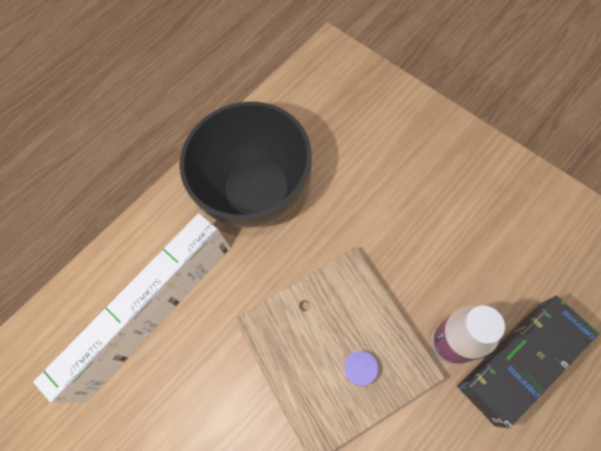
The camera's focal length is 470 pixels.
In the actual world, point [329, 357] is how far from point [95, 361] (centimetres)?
22.9 cm.
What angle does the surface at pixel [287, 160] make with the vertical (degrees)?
40 deg.
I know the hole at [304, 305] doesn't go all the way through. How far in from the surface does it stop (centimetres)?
1.1 cm.
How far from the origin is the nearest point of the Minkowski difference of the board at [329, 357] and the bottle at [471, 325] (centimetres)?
0.9 cm.
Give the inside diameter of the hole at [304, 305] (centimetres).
1.2 cm.
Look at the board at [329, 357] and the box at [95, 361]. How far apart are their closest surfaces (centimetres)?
6.5 cm.
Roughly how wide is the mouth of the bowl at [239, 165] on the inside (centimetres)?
13.3 cm.
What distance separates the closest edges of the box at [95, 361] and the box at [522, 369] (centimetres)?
28.4 cm.
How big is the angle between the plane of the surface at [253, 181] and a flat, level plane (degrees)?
0 deg.
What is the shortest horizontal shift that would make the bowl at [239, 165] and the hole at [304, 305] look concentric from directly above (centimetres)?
16.0 cm.
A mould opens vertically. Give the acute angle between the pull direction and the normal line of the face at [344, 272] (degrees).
0 deg.
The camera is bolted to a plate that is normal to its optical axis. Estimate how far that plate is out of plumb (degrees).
68 deg.
